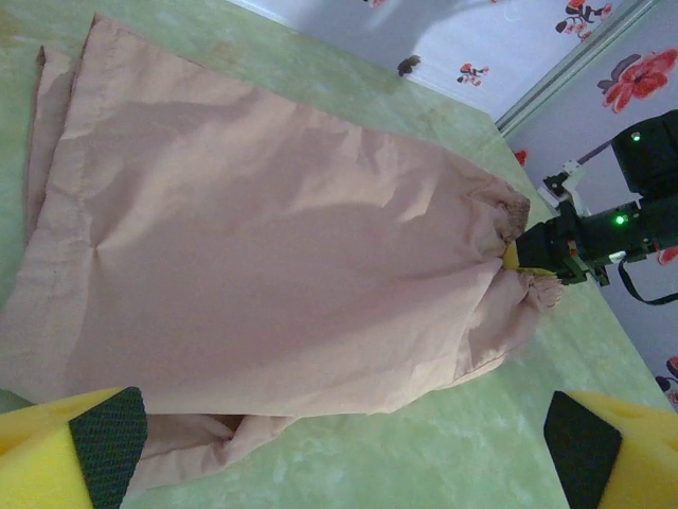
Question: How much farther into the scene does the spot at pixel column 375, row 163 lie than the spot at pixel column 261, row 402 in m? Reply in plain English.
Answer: 0.234 m more distance.

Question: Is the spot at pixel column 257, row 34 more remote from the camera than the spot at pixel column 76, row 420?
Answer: yes

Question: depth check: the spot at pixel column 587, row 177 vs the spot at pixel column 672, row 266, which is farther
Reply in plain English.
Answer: The spot at pixel column 587, row 177 lies farther out.

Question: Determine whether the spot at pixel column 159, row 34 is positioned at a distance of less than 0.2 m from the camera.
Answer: no

